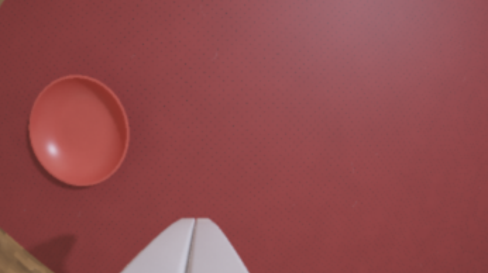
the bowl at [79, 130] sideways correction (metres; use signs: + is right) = -0.175
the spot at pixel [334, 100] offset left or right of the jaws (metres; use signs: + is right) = 0.173
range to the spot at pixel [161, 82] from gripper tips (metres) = 0.249
